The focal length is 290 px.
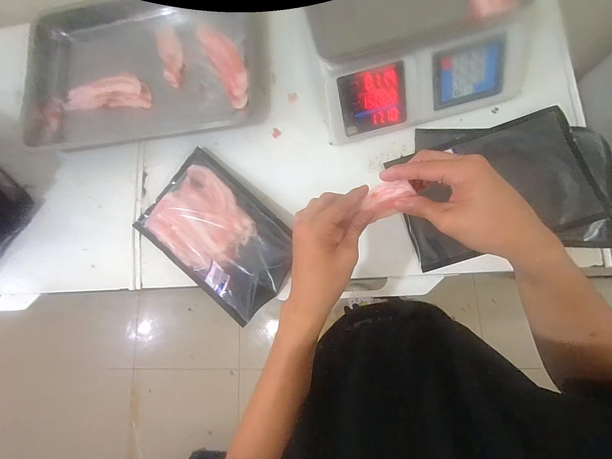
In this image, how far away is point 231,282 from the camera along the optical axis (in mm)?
490

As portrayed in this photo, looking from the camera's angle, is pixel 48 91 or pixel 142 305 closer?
pixel 48 91

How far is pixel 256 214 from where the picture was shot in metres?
0.526

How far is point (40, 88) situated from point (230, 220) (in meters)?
0.503

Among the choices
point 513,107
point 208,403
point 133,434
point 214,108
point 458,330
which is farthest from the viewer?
point 208,403

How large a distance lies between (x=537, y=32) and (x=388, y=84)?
0.252 meters

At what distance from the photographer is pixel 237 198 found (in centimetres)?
53.5

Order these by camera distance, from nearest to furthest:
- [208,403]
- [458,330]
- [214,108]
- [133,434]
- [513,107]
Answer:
[458,330] → [513,107] → [214,108] → [133,434] → [208,403]

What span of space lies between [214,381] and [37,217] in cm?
154.2

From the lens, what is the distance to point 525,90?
1.650 ft

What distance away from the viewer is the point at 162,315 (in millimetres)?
1677

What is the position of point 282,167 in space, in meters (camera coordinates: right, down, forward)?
(-0.045, -0.118, 0.552)

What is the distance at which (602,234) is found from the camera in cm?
45.6

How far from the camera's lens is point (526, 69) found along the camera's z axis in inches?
19.40

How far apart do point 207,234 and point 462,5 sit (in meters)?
0.550

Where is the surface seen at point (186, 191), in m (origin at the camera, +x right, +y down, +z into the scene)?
(-0.229, -0.072, 0.554)

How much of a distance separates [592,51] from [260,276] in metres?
1.244

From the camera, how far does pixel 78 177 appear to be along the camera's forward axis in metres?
0.637

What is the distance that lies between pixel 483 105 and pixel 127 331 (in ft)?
6.299

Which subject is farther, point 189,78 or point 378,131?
point 189,78

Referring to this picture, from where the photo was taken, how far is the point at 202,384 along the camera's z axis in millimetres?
1773

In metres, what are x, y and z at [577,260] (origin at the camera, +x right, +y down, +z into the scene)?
(0.453, 0.051, 0.482)
